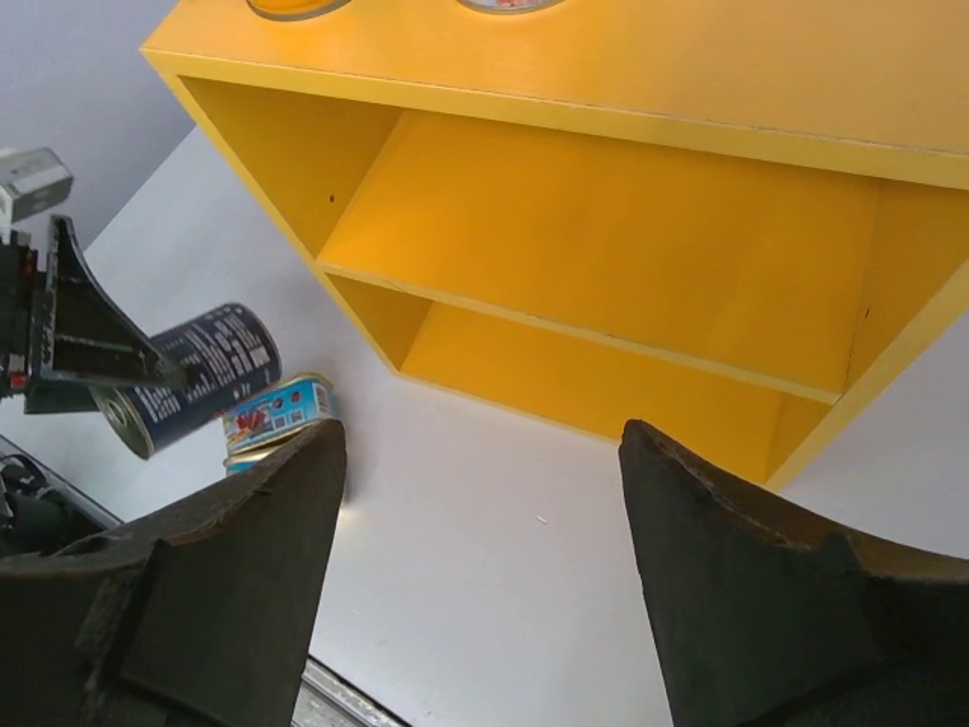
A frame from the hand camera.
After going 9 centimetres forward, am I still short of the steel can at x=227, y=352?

yes

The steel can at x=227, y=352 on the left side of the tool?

yes

